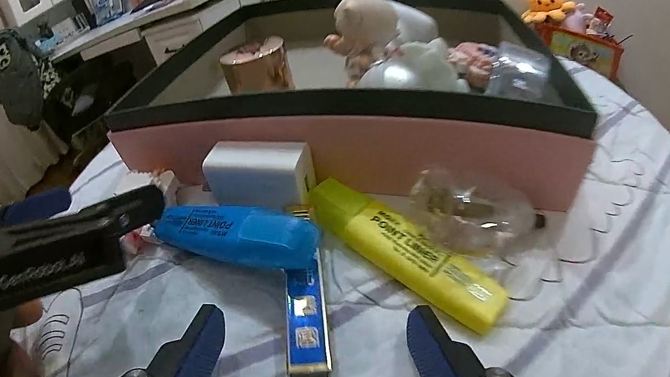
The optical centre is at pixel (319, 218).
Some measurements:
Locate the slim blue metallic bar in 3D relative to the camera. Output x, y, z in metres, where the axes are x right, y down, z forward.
-0.002, 0.036, 0.110
